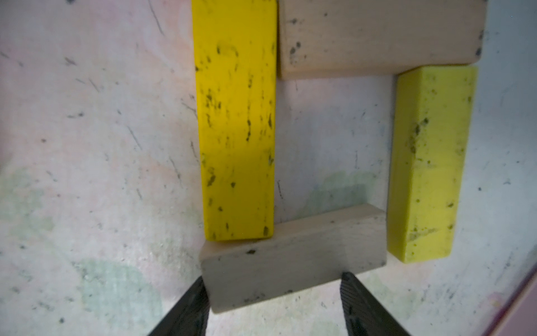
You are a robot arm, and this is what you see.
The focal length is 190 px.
<question>What does the arm have to do, in the gripper's frame, to bring its fingertips to the yellow bar @ (233, 29)? Reply in plain English.</question>
<answer>14 mm to the left, 100 mm up and 18 mm forward, gripper frame.</answer>
